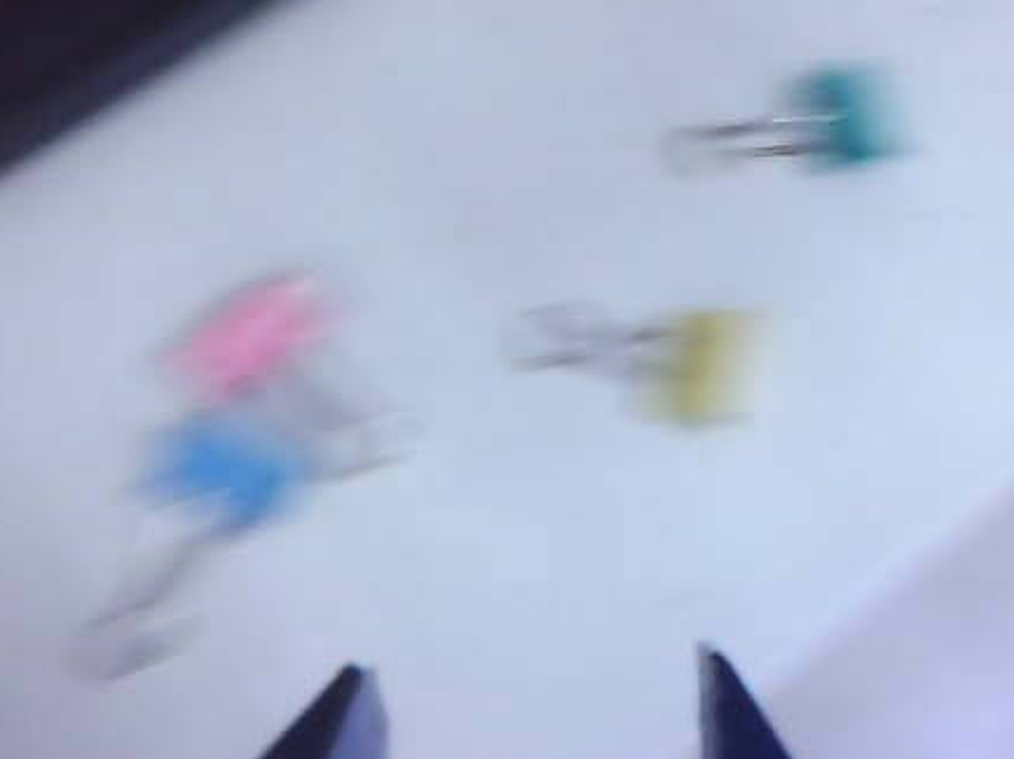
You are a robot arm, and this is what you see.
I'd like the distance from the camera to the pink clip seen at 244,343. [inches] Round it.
Somewhere near 9 in.
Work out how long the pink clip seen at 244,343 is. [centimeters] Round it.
I make the pink clip seen at 244,343 about 3 cm.
